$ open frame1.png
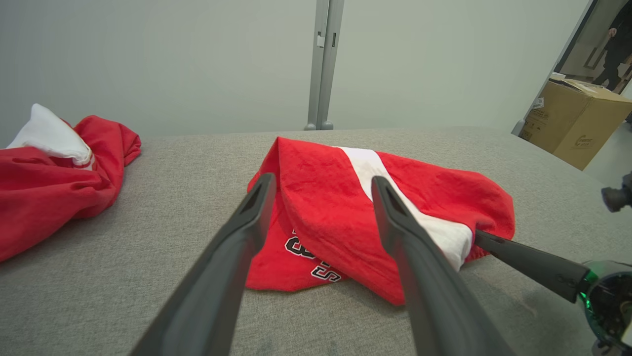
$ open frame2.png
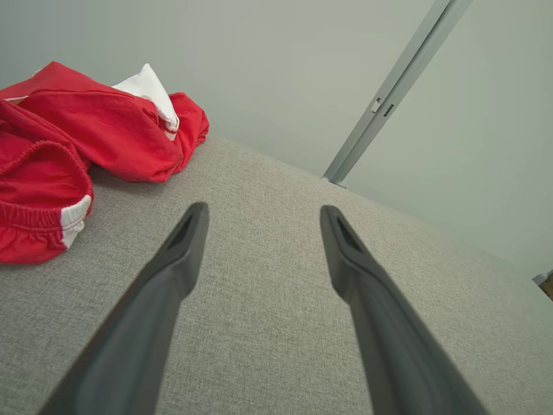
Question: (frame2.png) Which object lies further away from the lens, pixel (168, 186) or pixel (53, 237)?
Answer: Pixel (168, 186)

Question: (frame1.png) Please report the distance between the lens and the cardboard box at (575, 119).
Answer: 83 centimetres

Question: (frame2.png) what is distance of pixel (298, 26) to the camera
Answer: 57 centimetres

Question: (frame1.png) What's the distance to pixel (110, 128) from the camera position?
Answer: 28 centimetres

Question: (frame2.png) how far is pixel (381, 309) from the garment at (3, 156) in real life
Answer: 25 centimetres

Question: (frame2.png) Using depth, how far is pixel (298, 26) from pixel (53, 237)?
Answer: 60 centimetres

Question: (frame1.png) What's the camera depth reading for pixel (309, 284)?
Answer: 19 centimetres

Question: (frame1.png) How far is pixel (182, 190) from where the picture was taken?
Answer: 26 centimetres

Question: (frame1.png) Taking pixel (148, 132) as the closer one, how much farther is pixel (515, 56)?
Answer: 20 centimetres

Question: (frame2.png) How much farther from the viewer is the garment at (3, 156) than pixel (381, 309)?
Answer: 10 centimetres

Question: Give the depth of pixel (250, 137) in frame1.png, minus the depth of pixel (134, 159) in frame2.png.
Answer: 13 centimetres

